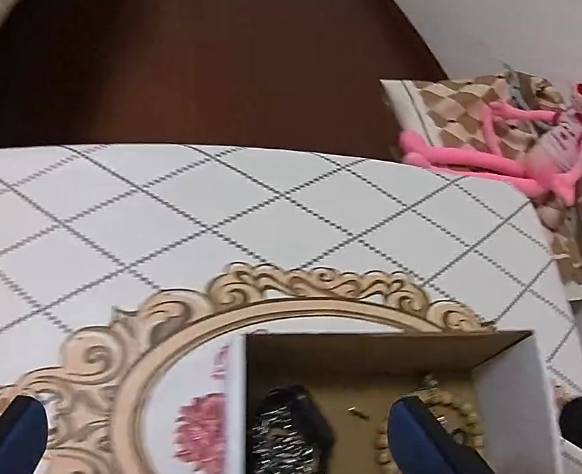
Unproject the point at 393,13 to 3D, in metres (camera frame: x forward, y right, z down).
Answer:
(1.502, 0.430, -0.870)

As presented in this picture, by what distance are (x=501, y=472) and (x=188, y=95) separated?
105.1cm

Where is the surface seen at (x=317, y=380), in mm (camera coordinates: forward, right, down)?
(242, 17, 83)

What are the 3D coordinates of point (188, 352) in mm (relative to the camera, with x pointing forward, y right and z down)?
(248, -61, 70)

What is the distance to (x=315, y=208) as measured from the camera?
327 millimetres

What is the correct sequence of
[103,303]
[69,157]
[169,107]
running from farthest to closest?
[169,107] > [69,157] > [103,303]

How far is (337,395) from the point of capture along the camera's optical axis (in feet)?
0.813

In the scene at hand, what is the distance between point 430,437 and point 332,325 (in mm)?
183

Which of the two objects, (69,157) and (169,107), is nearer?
(69,157)

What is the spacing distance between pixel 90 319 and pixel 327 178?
0.210 metres

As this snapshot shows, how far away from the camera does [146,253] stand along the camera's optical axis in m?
0.279

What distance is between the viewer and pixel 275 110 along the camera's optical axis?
3.523ft

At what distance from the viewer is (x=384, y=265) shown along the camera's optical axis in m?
0.312

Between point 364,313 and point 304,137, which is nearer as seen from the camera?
point 364,313

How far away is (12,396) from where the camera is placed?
0.205 meters

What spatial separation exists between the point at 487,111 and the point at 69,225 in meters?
0.818

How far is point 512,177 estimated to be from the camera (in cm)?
74.2

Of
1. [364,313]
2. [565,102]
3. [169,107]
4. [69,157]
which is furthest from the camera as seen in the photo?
[169,107]

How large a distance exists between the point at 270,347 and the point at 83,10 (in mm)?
1509

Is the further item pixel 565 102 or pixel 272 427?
pixel 565 102

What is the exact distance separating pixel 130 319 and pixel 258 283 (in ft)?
0.285

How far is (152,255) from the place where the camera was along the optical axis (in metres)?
0.278

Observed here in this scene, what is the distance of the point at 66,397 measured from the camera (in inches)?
8.43
